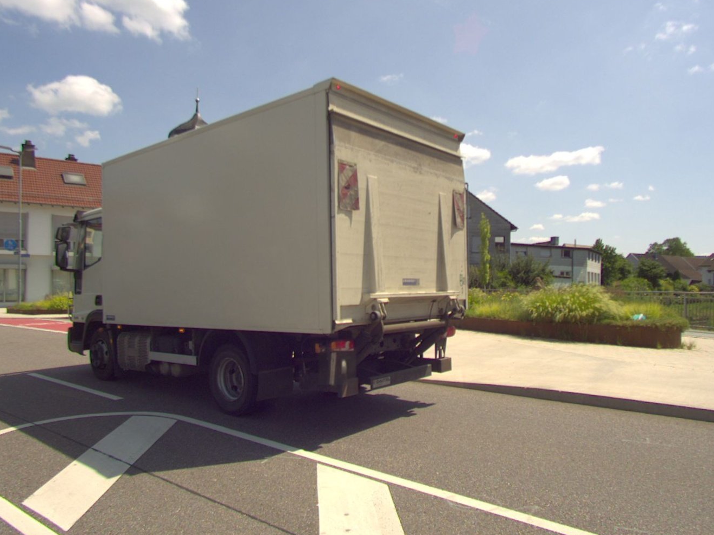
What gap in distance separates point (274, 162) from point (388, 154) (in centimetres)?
133

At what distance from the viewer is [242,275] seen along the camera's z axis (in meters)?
5.37

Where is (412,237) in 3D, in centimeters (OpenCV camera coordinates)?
(43, -23, 425)

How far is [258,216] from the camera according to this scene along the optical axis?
17.2 ft

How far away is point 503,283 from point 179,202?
12.0ft

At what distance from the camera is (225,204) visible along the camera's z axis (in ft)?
18.3

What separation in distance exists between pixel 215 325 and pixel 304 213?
167 cm

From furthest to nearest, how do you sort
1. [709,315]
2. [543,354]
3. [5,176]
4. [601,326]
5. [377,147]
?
[5,176], [709,315], [601,326], [543,354], [377,147]

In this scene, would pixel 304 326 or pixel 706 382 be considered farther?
pixel 706 382

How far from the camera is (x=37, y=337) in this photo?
46.7ft

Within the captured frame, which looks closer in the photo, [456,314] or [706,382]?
[456,314]

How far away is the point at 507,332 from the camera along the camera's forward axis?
553cm

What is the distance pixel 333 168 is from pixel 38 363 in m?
7.61

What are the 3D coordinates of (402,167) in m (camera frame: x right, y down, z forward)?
(0.35, -0.75, 4.20)

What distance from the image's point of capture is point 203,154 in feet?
19.0

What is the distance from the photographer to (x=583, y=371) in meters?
7.67

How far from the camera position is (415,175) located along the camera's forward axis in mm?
4301

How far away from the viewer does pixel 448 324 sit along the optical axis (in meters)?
4.42

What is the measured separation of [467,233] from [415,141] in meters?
1.10

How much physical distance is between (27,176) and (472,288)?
3571 cm

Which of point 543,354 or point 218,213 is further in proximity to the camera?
point 543,354

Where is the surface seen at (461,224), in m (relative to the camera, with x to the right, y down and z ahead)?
(0.95, -0.37, 4.91)

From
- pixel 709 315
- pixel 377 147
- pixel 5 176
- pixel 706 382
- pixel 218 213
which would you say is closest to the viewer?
pixel 377 147
